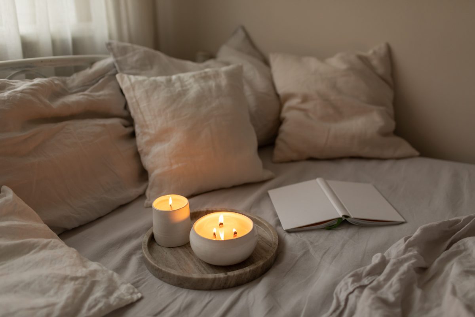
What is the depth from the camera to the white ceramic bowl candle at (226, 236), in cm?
85.2
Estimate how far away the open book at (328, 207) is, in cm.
113.4
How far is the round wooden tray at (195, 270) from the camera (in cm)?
86.0
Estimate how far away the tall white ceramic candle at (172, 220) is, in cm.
92.7
